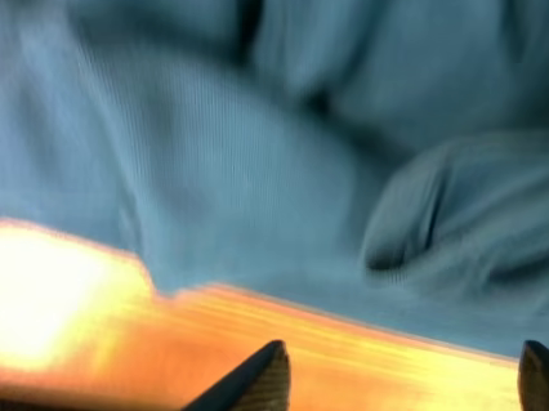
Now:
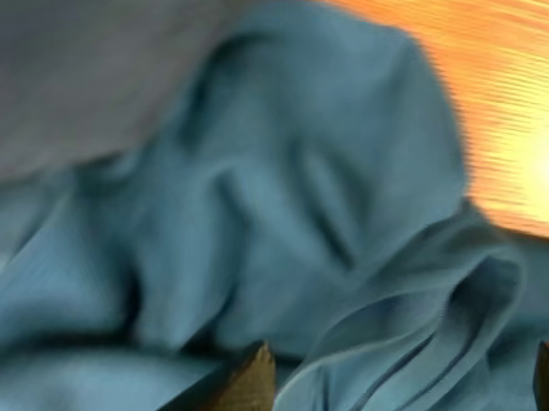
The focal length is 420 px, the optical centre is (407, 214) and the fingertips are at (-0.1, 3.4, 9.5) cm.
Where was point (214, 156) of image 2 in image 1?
out of view
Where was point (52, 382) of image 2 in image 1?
[155, 78]
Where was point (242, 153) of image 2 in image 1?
out of view
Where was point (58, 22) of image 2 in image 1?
out of view
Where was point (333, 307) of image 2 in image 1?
[476, 102]
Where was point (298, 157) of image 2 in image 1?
out of view
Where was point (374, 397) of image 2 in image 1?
[492, 219]
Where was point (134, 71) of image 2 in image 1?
out of view
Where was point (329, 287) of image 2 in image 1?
[485, 75]
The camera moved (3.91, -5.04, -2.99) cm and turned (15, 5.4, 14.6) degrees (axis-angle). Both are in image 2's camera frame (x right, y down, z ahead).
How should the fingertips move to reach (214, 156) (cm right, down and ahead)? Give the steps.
Match in image 1: out of view, so can't triangulate
Depth by eye ≈ 16.3 cm
Right of the camera = (x - centre x) · depth / focal length = (214 - 407) · 16.3 / 420 = -7.5 cm
Down from the camera = (y - centre y) · depth / focal length = (156 - 214) · 16.3 / 420 = -2.3 cm
From the fingertips = (right, down, depth) - fingertips = (-7.5, -2.3, 16.3) - (-0.1, 3.4, 9.5) = (-7.4, -5.7, 6.8) cm
Is that point where the fingertips would close? no
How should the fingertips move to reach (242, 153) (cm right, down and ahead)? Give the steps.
Match in image 1: out of view, so can't triangulate
Depth by eye ≈ 16.5 cm
Right of the camera = (x - centre x) · depth / focal length = (242 - 407) · 16.5 / 420 = -6.5 cm
Down from the camera = (y - centre y) · depth / focal length = (153 - 214) · 16.5 / 420 = -2.4 cm
From the fingertips = (right, down, depth) - fingertips = (-6.5, -2.4, 16.5) - (-0.1, 3.4, 9.5) = (-6.4, -5.8, 7.0) cm
Is that point where the fingertips would close? no
